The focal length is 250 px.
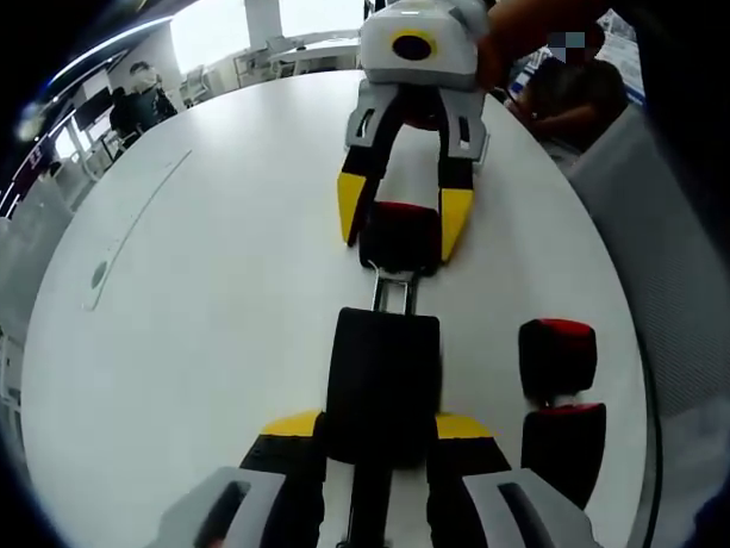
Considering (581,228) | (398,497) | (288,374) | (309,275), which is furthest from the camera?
(581,228)

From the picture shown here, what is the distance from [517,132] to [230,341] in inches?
17.96

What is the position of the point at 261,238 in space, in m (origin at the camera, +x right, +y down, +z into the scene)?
(-0.083, -0.029, 0.189)

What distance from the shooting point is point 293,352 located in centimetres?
14.1

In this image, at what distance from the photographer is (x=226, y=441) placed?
110mm

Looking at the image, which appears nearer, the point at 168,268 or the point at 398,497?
the point at 398,497

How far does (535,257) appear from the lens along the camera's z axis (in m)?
0.174

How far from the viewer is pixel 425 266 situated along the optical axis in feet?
0.517

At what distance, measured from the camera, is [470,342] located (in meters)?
0.141

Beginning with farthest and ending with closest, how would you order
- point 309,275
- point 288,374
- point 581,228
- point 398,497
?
1. point 581,228
2. point 309,275
3. point 288,374
4. point 398,497

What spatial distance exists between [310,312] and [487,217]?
0.536ft

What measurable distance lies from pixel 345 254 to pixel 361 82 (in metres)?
0.139

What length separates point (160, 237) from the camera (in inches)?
7.98

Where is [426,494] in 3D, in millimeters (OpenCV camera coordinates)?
(33, 118, 94)

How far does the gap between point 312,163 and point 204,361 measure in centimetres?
20.8

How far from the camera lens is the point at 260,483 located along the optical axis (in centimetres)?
4.9

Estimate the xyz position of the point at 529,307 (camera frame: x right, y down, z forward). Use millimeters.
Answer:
(117, 22, 151)

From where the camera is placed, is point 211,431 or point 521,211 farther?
point 521,211

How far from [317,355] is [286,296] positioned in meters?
0.046

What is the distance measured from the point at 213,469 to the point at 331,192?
23.2 centimetres

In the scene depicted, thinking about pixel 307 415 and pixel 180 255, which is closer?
pixel 307 415

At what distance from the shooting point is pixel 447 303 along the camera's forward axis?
0.510 ft

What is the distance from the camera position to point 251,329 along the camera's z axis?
0.489ft
